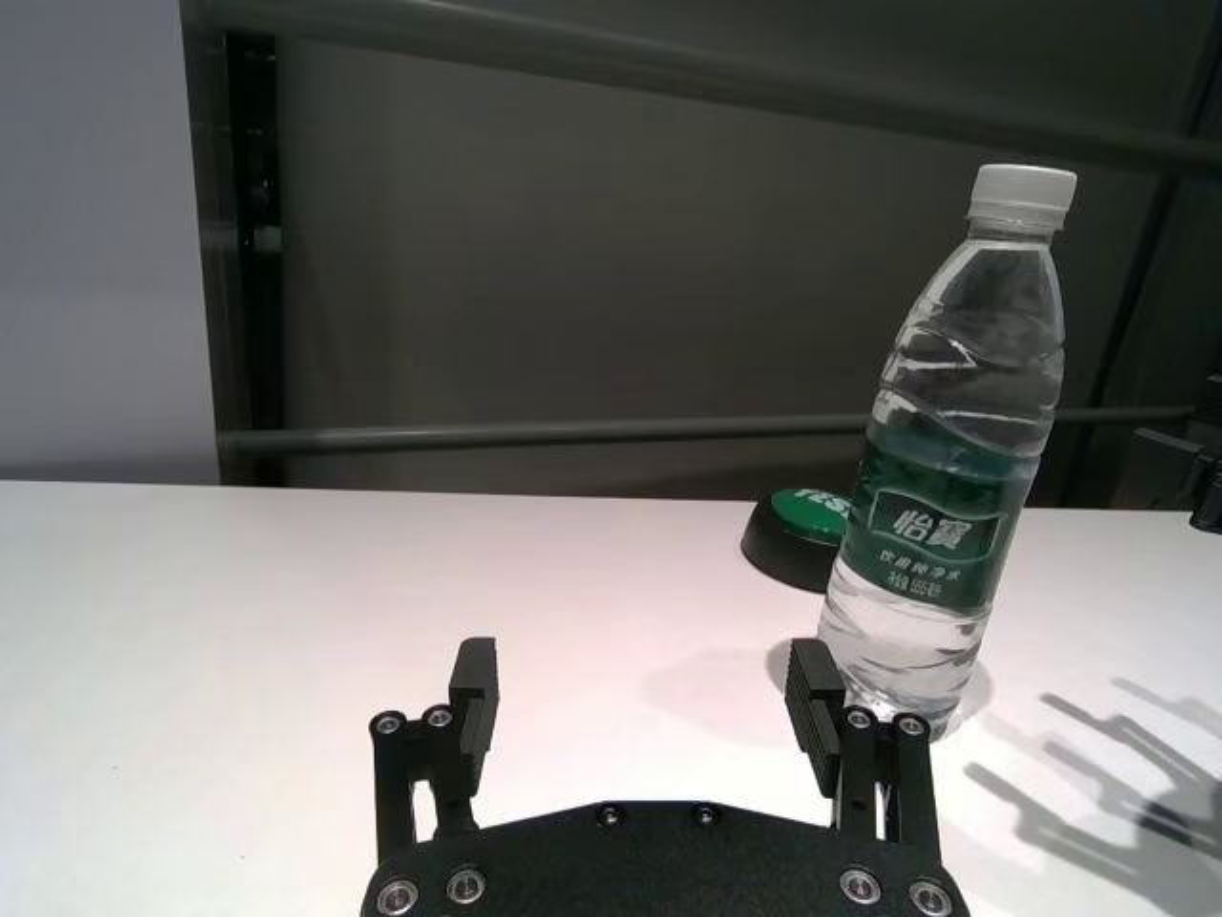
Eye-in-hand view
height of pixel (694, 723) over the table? Its height is 0 in.
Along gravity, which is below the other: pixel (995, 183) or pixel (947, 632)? Pixel (947, 632) is lower.
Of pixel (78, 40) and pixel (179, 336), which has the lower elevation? Pixel (179, 336) is lower.
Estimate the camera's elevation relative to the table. The camera is at 8 in.
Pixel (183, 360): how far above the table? It's 3 in up.
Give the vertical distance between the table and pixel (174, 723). Its height is 0 in.
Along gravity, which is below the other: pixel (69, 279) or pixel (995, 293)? It's pixel (69, 279).
